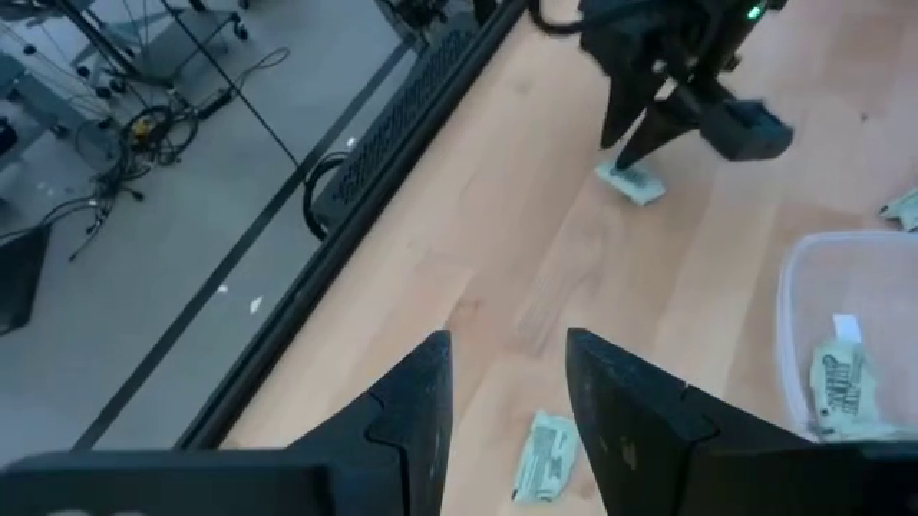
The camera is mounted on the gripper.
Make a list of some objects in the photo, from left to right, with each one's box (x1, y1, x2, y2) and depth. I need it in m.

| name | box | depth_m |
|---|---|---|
| black cable bundle | [0, 105, 198, 261] | 2.270 |
| black cable bundle | [303, 152, 349, 241] | 1.421 |
| clear plastic container | [776, 231, 918, 440] | 0.295 |

